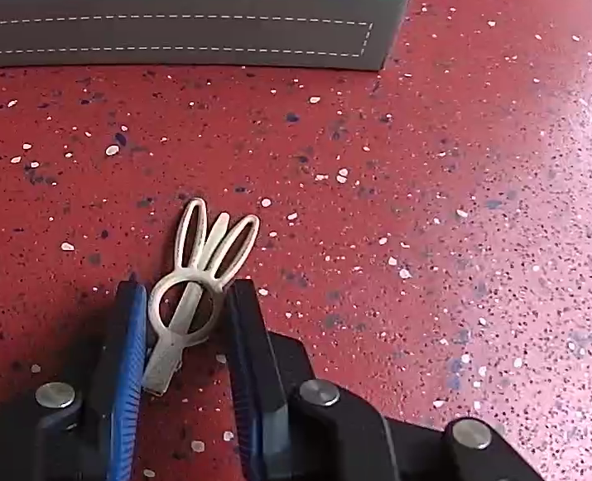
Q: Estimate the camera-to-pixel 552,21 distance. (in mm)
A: 210
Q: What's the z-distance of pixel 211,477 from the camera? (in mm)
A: 116
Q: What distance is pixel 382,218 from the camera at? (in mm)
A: 152
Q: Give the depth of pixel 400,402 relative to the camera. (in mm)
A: 132
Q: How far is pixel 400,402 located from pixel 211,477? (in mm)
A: 52
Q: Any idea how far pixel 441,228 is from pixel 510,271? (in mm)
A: 27
